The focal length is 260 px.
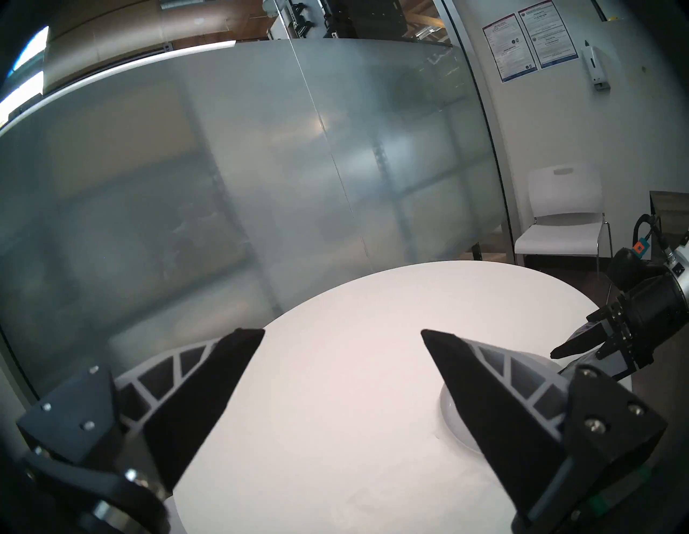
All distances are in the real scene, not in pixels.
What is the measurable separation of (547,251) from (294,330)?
1.417 m

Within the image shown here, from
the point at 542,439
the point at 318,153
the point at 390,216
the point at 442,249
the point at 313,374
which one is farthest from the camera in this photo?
the point at 442,249

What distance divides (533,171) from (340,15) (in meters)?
1.465

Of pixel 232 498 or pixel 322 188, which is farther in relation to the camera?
pixel 322 188

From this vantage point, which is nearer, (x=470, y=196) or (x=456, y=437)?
(x=456, y=437)

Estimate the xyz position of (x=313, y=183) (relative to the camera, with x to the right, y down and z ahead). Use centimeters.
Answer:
(-11.6, -32.7, 103.8)

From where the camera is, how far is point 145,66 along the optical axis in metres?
0.690

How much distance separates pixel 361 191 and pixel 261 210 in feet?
1.493

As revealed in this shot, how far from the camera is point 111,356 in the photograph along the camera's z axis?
0.713m

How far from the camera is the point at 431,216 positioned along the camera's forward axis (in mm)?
1410

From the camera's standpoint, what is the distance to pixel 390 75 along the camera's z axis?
1207mm

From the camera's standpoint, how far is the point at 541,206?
1.575 meters

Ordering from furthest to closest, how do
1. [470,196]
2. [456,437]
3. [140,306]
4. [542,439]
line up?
[470,196] → [140,306] → [456,437] → [542,439]

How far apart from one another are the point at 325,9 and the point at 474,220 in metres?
1.459

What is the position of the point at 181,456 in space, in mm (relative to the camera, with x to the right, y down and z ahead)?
(-45, 53, 61)

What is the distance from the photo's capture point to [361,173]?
1149 mm

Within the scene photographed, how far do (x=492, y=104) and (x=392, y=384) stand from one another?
79.63 inches

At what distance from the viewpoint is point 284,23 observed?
4.387 ft

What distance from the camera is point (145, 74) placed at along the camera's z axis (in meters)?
0.697

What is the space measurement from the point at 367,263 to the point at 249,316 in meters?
0.561

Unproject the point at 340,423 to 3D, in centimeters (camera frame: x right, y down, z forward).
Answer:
(-0.3, 25.4, 40.2)

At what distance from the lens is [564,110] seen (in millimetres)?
1308

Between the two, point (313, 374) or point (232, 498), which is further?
point (313, 374)
